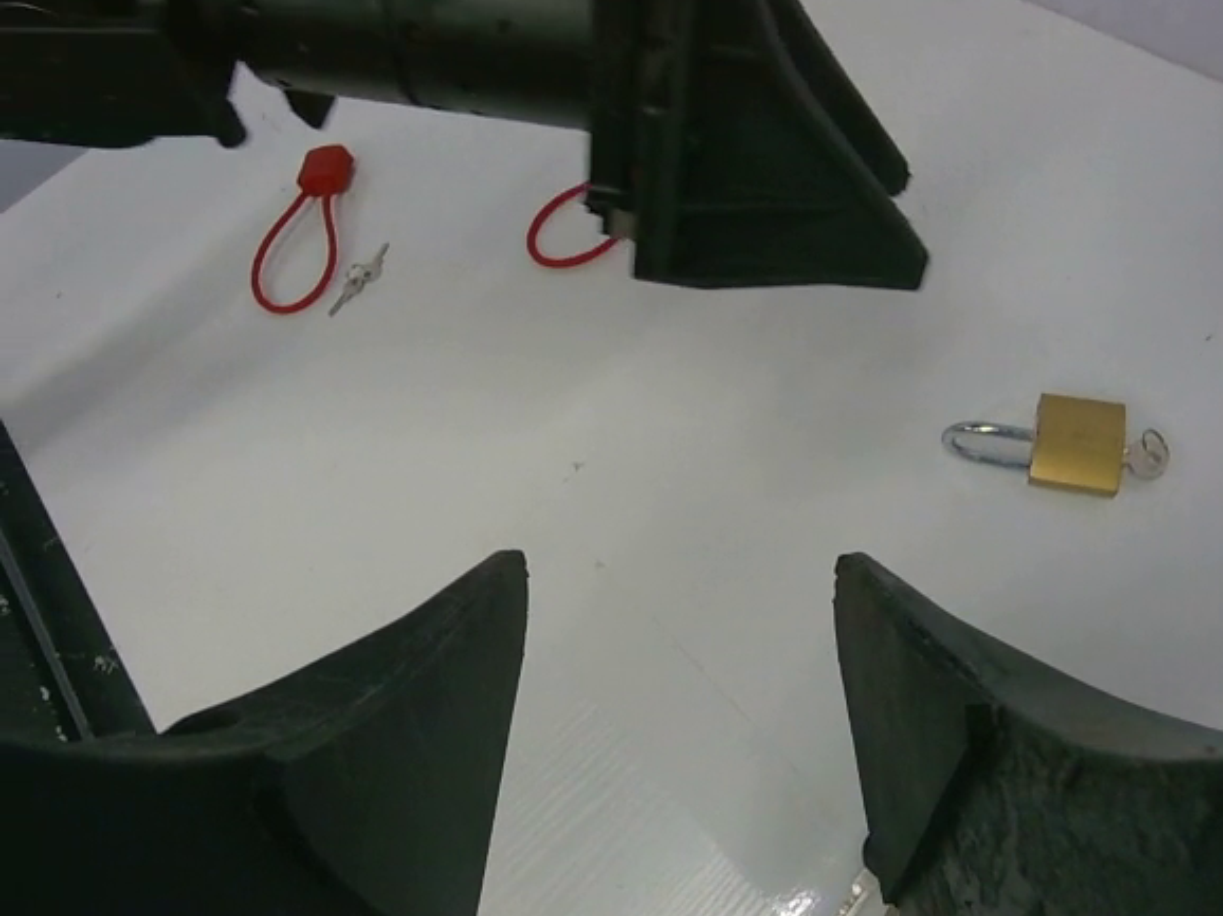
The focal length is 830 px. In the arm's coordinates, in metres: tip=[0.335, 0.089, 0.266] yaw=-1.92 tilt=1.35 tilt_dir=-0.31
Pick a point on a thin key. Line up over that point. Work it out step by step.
Thin key: at (1147, 453)
Spot straight below the gripper: (799, 765)
Gap right in the image: about 0.179 m
Gap up in the image: about 0.137 m
Image right, in the arm's axes = (cos(yaw), sin(yaw)) = (cos(-1.92), sin(-1.92)) = (-0.342, -0.940)
Image up, in the arm's axes = (-sin(yaw), cos(yaw)) = (0.940, -0.342)
Move = gap right * image right + gap up * image up = 0.179 * (-0.342, -0.940) + 0.137 * (0.940, -0.342) = (0.068, -0.215) m
Target = tip + move = (0.335, 0.089) + (0.068, -0.215) = (0.403, -0.126) m
Length of the move = sqrt(0.068^2 + (-0.215)^2) = 0.225 m
Lined up already (within 0.02 m)? 0.225 >= 0.02, so no
